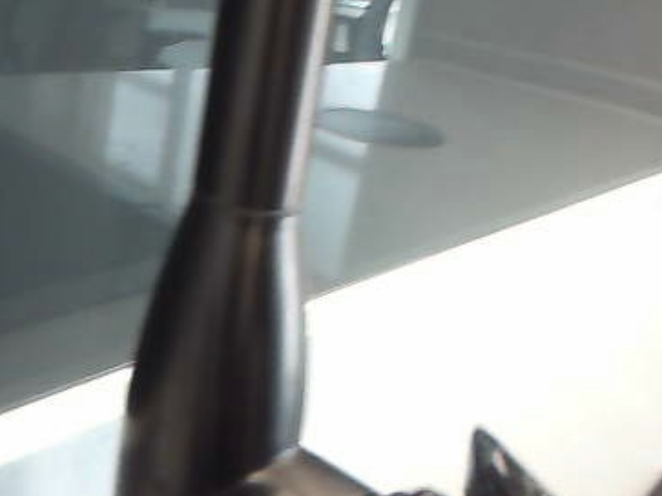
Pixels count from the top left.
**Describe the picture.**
A blurry close-up shows a shiny dark metallic post that widens toward its base, in front of a glossy grey surface and a bright white area.

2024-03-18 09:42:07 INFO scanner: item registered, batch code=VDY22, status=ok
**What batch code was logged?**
The logged batch code is VDY22.

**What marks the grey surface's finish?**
Glossy, with blurry pale reflections

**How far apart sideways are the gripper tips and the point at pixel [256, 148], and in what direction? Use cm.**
1.7 centimeters right

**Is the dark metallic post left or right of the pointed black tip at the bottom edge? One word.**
Left

